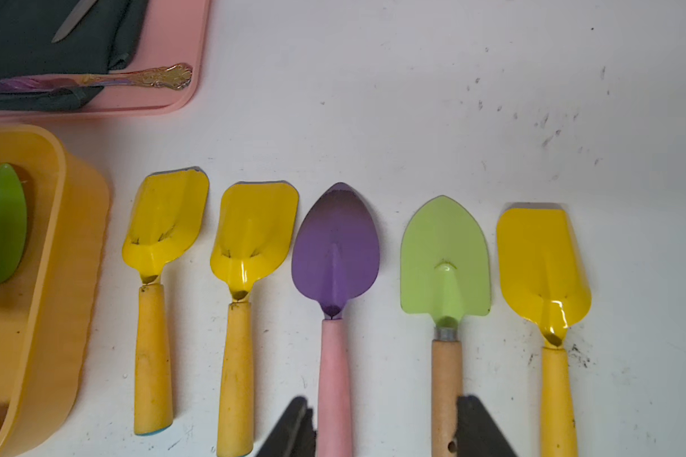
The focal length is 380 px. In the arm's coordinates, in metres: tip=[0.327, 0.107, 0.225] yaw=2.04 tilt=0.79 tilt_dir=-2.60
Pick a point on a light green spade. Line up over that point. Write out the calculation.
Light green spade: pixel (443, 261)
Going straight down, the gripper lands at: (399, 363)
Gap right in the picture ≈ 0.037 m
Gap up in the picture ≈ 0.073 m
Picture right, in the arm's axes = (cos(yaw), sin(yaw)) = (cos(2.04), sin(2.04)) = (-0.452, 0.892)
Picture up, in the arm's axes = (-sin(yaw), cos(yaw)) = (-0.892, -0.452)
Move = gap right * picture right + gap up * picture up = 0.037 * (-0.452, 0.892) + 0.073 * (-0.892, -0.452) = (-0.082, 0.000) m
New position = tip + move = (0.327, 0.107) + (-0.082, 0.000) = (0.245, 0.107) m
Length of the move = sqrt((-0.082)^2 + 0.000^2) = 0.082 m
Already lined up (within 0.02 m)? 0.082 >= 0.02, so no
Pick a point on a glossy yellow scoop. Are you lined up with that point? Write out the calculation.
Glossy yellow scoop: pixel (166, 214)
Going straight down, the gripper lands at: (399, 363)
Gap right in the picture ≈ -0.198 m
Gap up in the picture ≈ 0.108 m
Picture right, in the arm's axes = (cos(yaw), sin(yaw)) = (cos(2.04), sin(2.04)) = (-0.452, 0.892)
Picture up, in the arm's axes = (-sin(yaw), cos(yaw)) = (-0.892, -0.452)
Move = gap right * picture right + gap up * picture up = -0.198 * (-0.452, 0.892) + 0.108 * (-0.892, -0.452) = (-0.007, -0.225) m
New position = tip + move = (0.327, 0.107) + (-0.007, -0.225) = (0.320, -0.118) m
Length of the move = sqrt((-0.007)^2 + (-0.225)^2) = 0.225 m
Lined up (within 0.02 m)? 0.225 >= 0.02, so no
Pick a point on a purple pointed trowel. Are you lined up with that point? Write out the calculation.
Purple pointed trowel: pixel (337, 244)
Going straight down, the gripper lands at: (399, 363)
Gap right in the picture ≈ -0.049 m
Gap up in the picture ≈ 0.084 m
Picture right, in the arm's axes = (cos(yaw), sin(yaw)) = (cos(2.04), sin(2.04)) = (-0.452, 0.892)
Picture up, in the arm's axes = (-sin(yaw), cos(yaw)) = (-0.892, -0.452)
Move = gap right * picture right + gap up * picture up = -0.049 * (-0.452, 0.892) + 0.084 * (-0.892, -0.452) = (-0.053, -0.082) m
New position = tip + move = (0.327, 0.107) + (-0.053, -0.082) = (0.274, 0.025) m
Length of the move = sqrt((-0.053)^2 + (-0.082)^2) = 0.098 m
Lined up (within 0.02 m)? 0.098 >= 0.02, so no
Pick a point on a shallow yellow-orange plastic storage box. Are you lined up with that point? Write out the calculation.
Shallow yellow-orange plastic storage box: pixel (72, 239)
Going straight down, the gripper lands at: (399, 363)
Gap right in the picture ≈ -0.254 m
Gap up in the picture ≈ 0.083 m
Picture right, in the arm's axes = (cos(yaw), sin(yaw)) = (cos(2.04), sin(2.04)) = (-0.452, 0.892)
Picture up, in the arm's axes = (-sin(yaw), cos(yaw)) = (-0.892, -0.452)
Move = gap right * picture right + gap up * picture up = -0.254 * (-0.452, 0.892) + 0.083 * (-0.892, -0.452) = (0.041, -0.264) m
New position = tip + move = (0.327, 0.107) + (0.041, -0.264) = (0.368, -0.157) m
Length of the move = sqrt(0.041^2 + (-0.264)^2) = 0.267 m
Lined up (within 0.02 m)? 0.267 >= 0.02, so no
